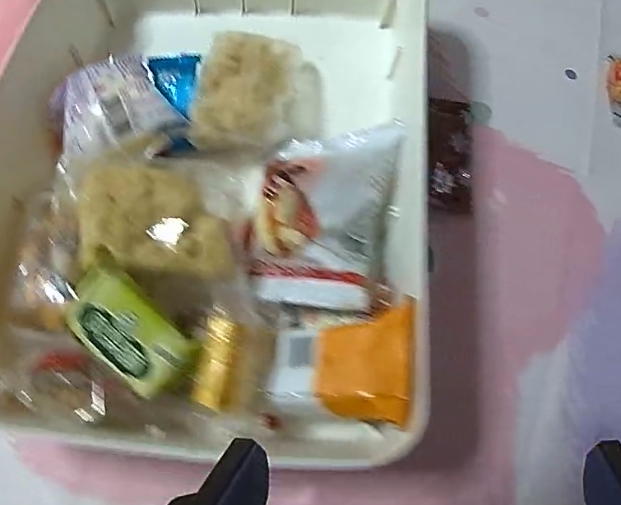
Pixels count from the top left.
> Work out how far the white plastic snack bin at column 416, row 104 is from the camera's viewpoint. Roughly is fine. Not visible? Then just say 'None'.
Approximately 25 centimeters.
